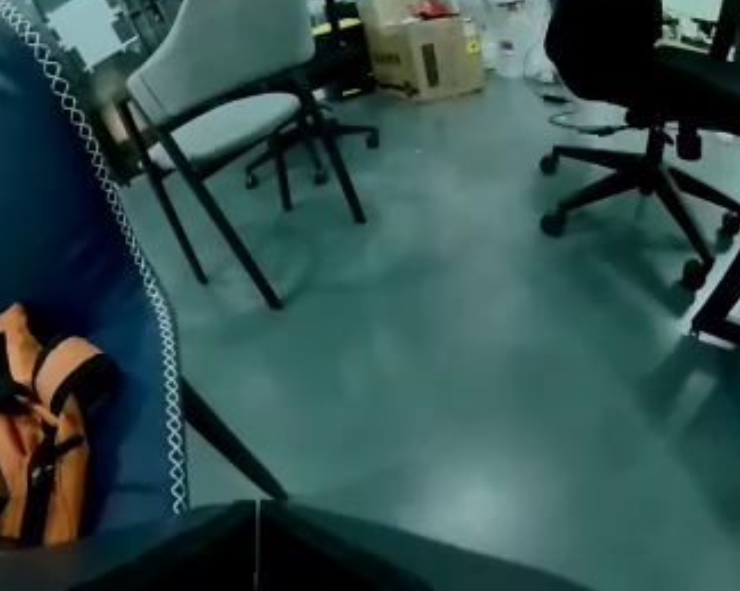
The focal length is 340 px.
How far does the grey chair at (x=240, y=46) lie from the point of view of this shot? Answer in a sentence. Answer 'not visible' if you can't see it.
From the lens, the grey chair at (x=240, y=46) is about 54 centimetres away.
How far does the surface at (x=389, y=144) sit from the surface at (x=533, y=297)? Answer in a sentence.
The surface at (x=533, y=297) and the surface at (x=389, y=144) are 112 centimetres apart.
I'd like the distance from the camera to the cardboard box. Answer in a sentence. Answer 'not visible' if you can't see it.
From where the picture was taken, the cardboard box is about 187 centimetres away.
